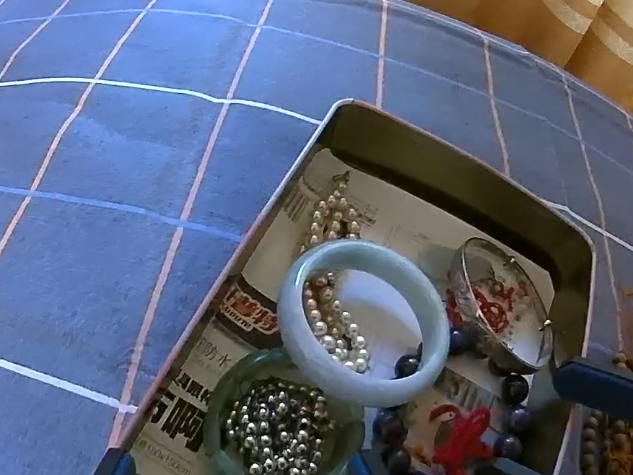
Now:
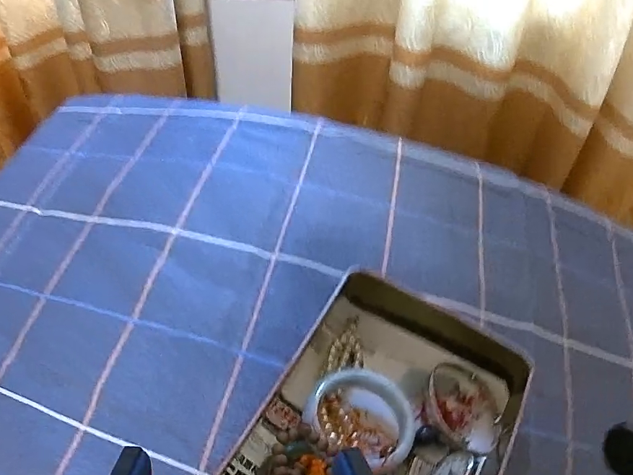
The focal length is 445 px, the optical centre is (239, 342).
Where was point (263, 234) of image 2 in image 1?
[211, 78]
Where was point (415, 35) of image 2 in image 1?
out of view
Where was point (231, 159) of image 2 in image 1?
[171, 5]
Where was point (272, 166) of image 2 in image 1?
[224, 9]
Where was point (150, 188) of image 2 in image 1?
[67, 43]
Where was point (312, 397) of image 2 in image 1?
[291, 283]
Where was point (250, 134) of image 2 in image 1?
out of view
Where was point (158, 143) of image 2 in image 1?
out of view
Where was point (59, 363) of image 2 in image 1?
out of view
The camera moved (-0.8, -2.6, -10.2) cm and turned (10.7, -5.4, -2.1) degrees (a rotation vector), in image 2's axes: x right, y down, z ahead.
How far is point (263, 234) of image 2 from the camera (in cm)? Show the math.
Match in image 1: (211, 78)
Lens distortion: too large to triangulate
Depth ≈ 37.2 cm
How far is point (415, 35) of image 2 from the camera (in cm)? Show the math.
Match in image 1: out of view, so can't triangulate
Depth ≈ 50.7 cm
